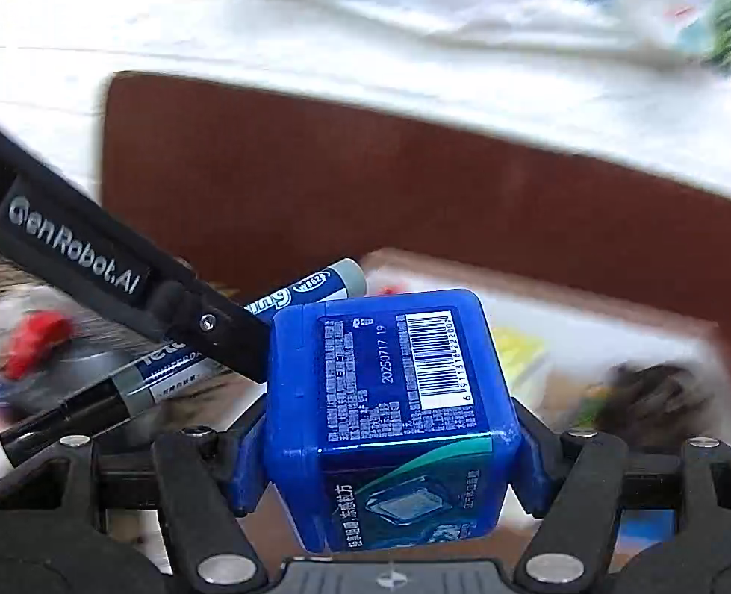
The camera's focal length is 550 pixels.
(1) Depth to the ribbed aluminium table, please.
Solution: I don't see a ribbed aluminium table.
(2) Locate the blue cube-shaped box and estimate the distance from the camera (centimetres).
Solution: (388, 407), 10.8 cm
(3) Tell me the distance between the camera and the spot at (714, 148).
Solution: 38.8 cm
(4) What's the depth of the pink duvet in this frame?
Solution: I don't see a pink duvet.
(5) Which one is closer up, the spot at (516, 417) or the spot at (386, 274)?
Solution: the spot at (516, 417)
